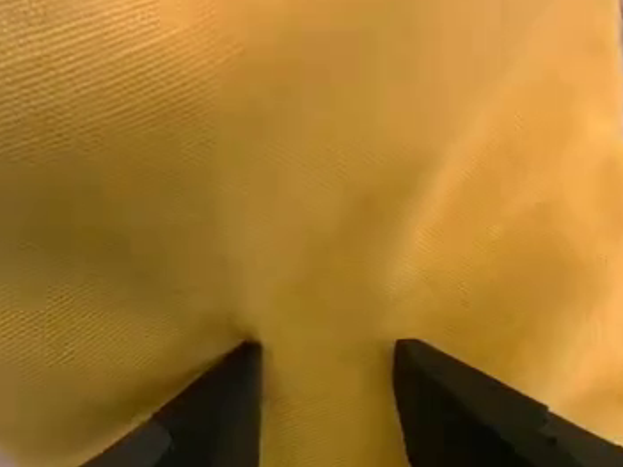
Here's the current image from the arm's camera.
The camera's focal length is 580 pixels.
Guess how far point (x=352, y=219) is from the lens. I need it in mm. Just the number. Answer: 101
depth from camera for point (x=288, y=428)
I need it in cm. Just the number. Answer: 10.6
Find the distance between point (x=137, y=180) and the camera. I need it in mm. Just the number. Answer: 85
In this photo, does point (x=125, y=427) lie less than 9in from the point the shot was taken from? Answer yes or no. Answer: yes
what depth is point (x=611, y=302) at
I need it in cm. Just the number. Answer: 11.8
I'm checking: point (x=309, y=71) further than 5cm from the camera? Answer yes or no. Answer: yes
